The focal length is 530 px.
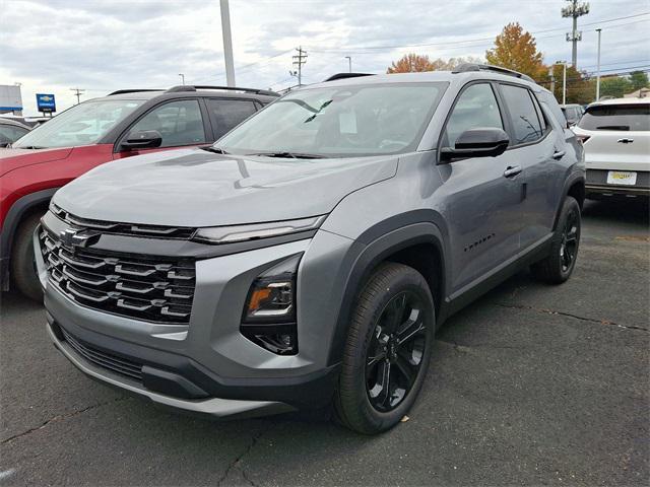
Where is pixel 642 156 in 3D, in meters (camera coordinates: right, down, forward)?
(4.16, -1.14, 6.96)

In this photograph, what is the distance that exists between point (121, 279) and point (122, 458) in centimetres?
90

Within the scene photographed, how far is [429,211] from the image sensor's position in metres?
2.76

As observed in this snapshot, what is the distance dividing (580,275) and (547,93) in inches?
71.0

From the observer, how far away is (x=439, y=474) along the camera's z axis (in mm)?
2354

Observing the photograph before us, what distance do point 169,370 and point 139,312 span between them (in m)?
0.28

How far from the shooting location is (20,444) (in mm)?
2598

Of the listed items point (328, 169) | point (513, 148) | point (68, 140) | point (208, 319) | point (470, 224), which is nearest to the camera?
point (208, 319)

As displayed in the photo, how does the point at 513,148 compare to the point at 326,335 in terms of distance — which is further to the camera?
the point at 513,148

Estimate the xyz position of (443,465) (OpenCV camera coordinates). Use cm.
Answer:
(54, 101, 241)

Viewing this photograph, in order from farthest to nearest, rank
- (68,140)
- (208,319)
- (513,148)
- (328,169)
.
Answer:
(68,140)
(513,148)
(328,169)
(208,319)

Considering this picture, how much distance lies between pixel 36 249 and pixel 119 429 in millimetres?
1177

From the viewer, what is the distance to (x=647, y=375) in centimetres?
322

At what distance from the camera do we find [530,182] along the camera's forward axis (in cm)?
393

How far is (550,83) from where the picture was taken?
5644 cm

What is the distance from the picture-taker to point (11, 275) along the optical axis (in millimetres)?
4316

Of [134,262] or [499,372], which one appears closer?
[134,262]

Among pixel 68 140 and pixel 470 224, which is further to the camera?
pixel 68 140

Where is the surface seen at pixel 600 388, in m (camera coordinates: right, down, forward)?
(1.60, 0.84, 3.09)

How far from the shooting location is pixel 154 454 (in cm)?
250

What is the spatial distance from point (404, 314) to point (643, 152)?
5892 millimetres

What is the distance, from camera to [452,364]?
3371 mm

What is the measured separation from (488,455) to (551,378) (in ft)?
3.10
